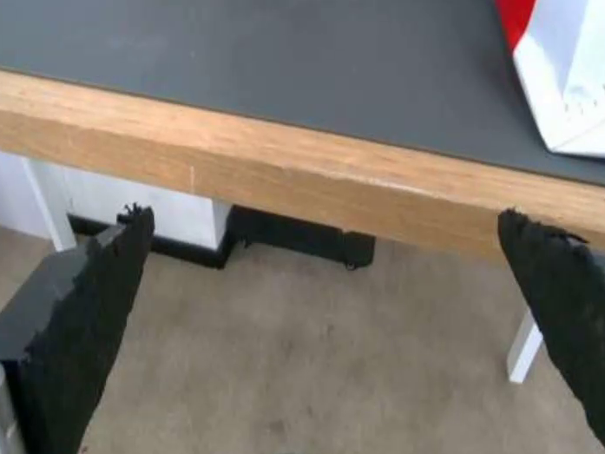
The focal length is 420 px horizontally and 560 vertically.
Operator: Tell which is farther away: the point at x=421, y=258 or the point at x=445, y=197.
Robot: point at x=421, y=258
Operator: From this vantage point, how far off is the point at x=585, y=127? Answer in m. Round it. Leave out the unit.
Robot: 0.19
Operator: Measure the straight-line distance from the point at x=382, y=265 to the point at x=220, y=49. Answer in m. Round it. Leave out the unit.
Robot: 1.08
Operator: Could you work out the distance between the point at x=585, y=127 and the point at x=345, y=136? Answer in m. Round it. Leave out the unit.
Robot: 0.11
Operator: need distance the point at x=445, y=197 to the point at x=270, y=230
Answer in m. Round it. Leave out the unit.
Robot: 1.15
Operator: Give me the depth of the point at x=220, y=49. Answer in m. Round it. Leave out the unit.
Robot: 0.27
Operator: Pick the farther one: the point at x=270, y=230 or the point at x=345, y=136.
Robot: point at x=270, y=230
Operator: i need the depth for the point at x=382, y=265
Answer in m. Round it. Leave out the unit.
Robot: 1.30
